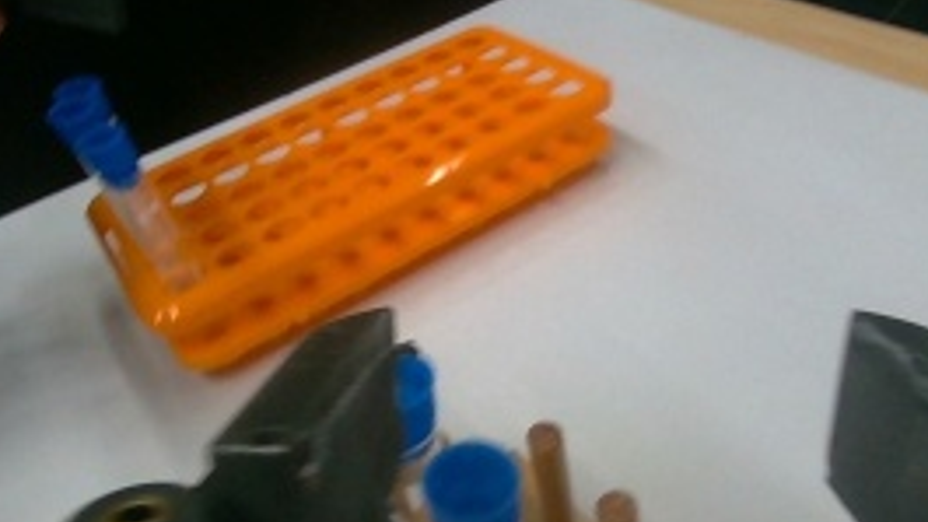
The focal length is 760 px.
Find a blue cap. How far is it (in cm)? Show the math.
Position in the image: (474, 474)
Opposite edges: (428, 504), (520, 504)
Apparent size = 520 - 428 = 92 px
Actual size ≈ 1.5 cm
Distance = focal length · actual size / apparent size = 760 · 1.5 / 92 = 12.4 cm
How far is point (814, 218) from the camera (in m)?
0.356
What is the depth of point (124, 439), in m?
0.319
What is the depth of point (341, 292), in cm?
34.2
